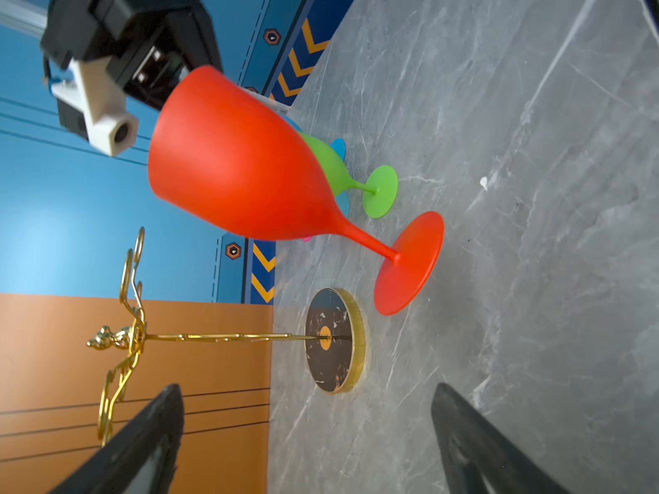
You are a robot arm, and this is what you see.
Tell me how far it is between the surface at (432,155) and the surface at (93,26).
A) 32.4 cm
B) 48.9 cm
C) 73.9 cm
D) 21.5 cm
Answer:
A
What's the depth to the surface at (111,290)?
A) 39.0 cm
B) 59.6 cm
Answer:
B
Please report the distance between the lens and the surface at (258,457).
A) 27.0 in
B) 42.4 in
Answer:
A
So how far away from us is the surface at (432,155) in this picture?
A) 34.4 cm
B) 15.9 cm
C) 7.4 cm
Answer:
A
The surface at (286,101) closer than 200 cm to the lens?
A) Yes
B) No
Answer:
A
